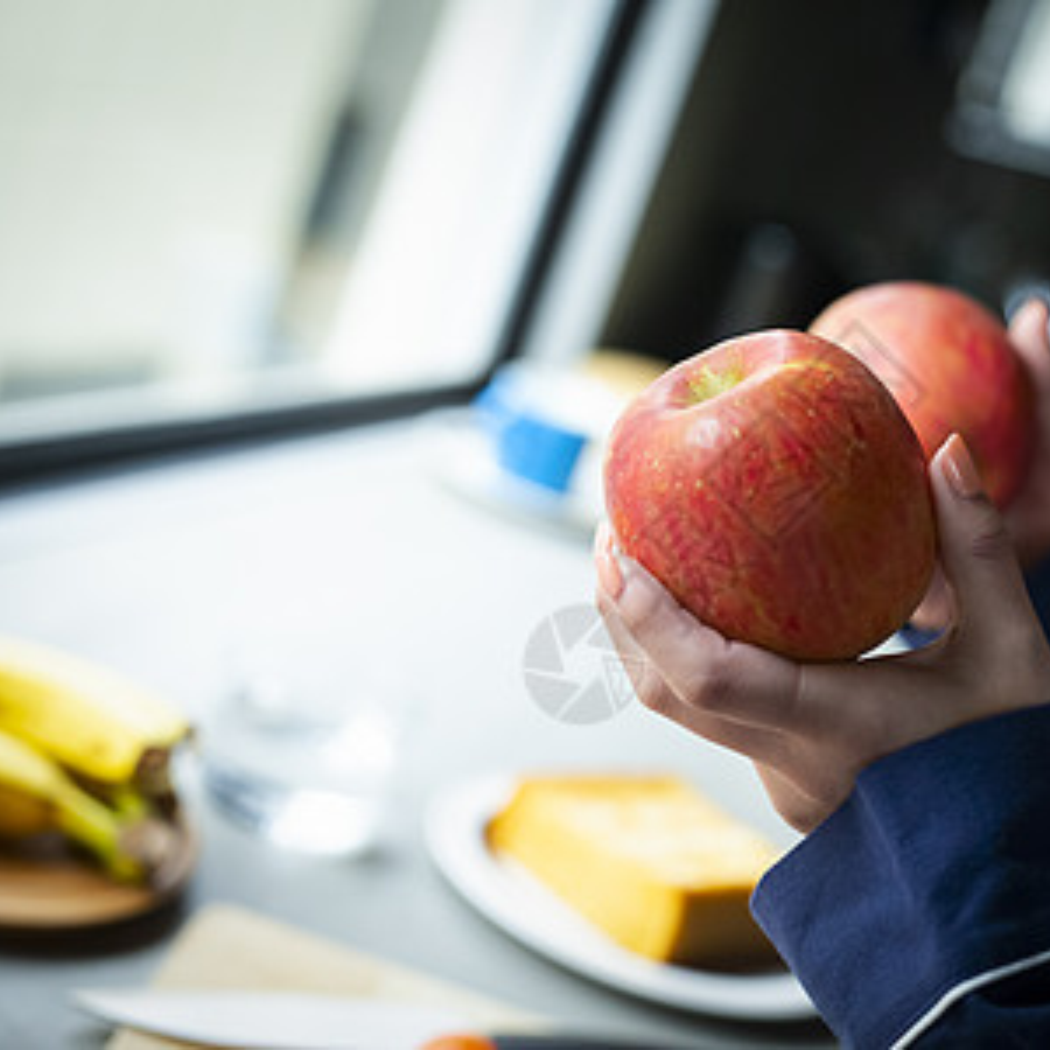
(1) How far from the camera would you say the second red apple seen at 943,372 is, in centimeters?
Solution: 71.8 centimeters.
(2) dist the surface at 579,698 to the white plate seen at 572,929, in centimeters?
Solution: 22.8 centimeters.
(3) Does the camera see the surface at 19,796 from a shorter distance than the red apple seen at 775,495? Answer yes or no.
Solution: No.
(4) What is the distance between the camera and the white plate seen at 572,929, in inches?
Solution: 32.3 inches.
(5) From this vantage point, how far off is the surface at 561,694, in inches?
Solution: 24.3 inches.
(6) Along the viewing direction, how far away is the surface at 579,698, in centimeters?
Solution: 61.7 centimeters.
